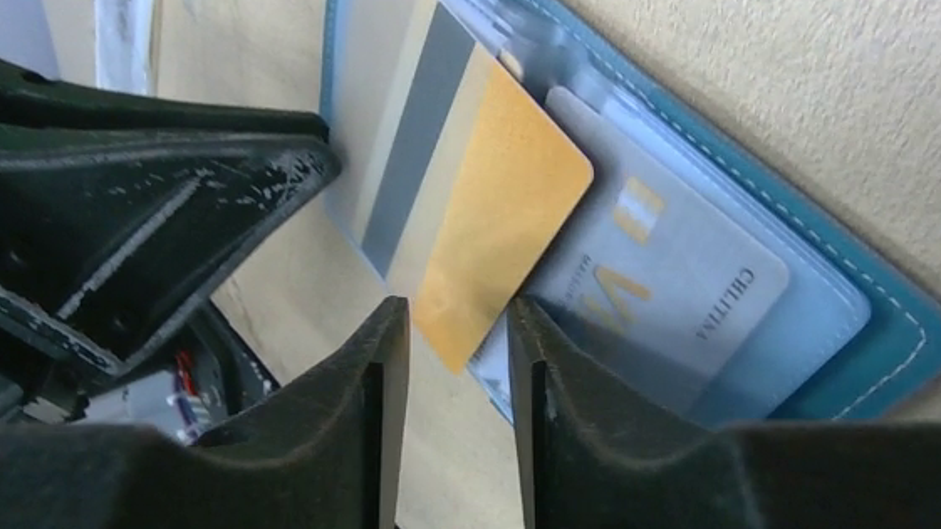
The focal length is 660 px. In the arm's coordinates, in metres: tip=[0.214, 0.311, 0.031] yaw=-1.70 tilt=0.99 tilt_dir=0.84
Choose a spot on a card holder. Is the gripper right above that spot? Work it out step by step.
Card holder: pixel (909, 340)
Where the gripper would land: (485, 298)
Offset right in the image ≈ 0.082 m
Offset up in the image ≈ 0.024 m (measured in the arm's xy plane; from this camera angle, the point appears below the landing spot)
Image right, in the arm's axes = (cos(yaw), sin(yaw)) = (cos(-1.70), sin(-1.70)) = (-0.129, -0.992)
Image up, in the arm's axes = (-sin(yaw), cos(yaw)) = (0.992, -0.129)
Move = offset right × image right + offset up × image up = 0.082 × (-0.129, -0.992) + 0.024 × (0.992, -0.129) = (0.013, -0.084) m
New position = tip + move = (0.214, 0.311) + (0.013, -0.084) = (0.227, 0.227) m
Length of the move = √(0.013² + (-0.084)²) = 0.085 m
Lined up (within 0.02 m)? 0.085 ≥ 0.02, so no
